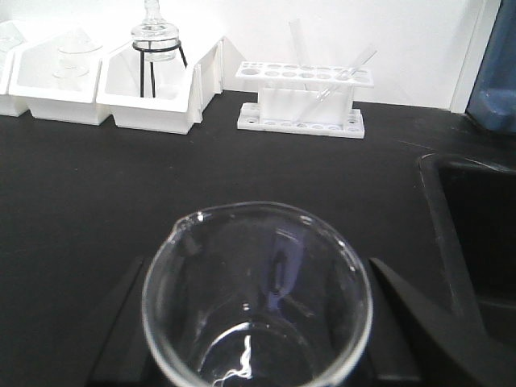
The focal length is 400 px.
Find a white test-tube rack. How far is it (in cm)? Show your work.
Pixel: (280, 109)
Endpoints: (301, 133), (305, 66)
Size in the image = sqrt((305 - 301)^2 + (133 - 66)^2) = 67 px
Physical size ≈ 11.0 cm
Depth = focal length * physical size / size in the image = 400 * 11.0 / 67 = 65.7 cm
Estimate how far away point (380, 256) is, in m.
0.444
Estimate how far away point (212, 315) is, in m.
0.128
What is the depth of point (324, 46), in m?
0.743
